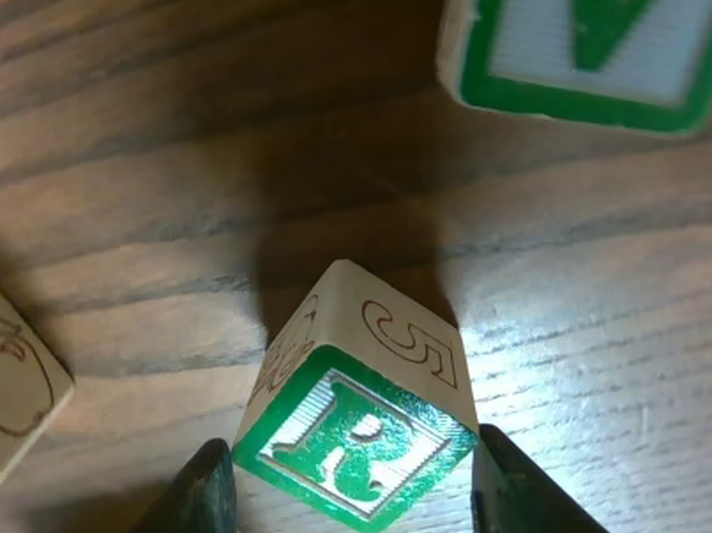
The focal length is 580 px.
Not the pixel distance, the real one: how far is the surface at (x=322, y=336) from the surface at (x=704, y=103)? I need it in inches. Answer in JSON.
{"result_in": 2.3}
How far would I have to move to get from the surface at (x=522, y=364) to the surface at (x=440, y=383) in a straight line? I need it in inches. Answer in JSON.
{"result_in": 1.2}
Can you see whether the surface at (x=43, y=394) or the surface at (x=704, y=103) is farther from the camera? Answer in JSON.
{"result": "surface at (x=43, y=394)"}
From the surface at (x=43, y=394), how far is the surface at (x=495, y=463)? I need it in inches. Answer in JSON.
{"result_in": 3.6}
